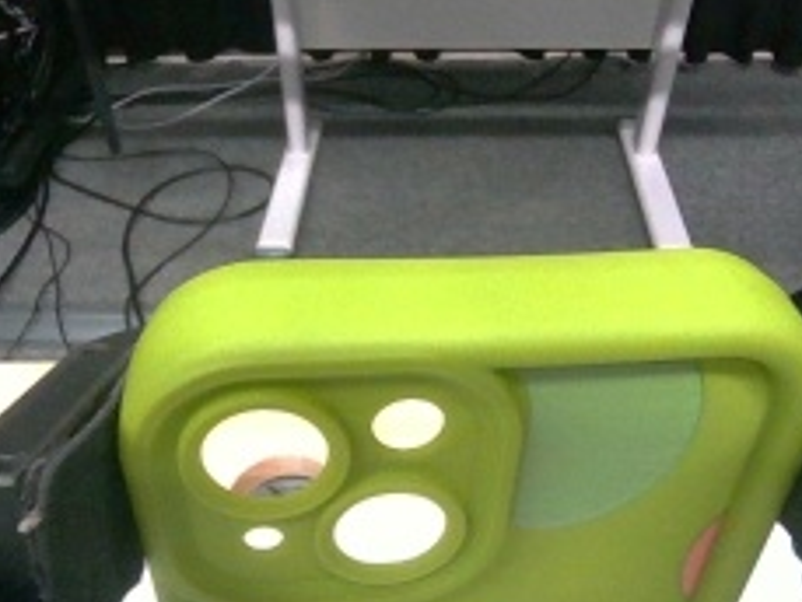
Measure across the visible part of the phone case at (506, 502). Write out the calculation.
True span: about 7.1 cm
Edges: (134, 502), (782, 502)
Apparent span = 782 - 134 = 648 px
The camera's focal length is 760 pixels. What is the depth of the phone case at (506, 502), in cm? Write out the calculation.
Distance from the camera = focal length * true span / apparent span = 760 * 7.1 / 648 = 8.3 cm
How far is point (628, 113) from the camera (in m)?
1.825
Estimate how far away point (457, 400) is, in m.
0.076
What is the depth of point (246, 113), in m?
1.855
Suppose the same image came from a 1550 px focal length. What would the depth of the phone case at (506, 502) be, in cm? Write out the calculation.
Distance from the camera = focal length * true span / apparent span = 1550 * 7.1 / 648 = 17.0 cm
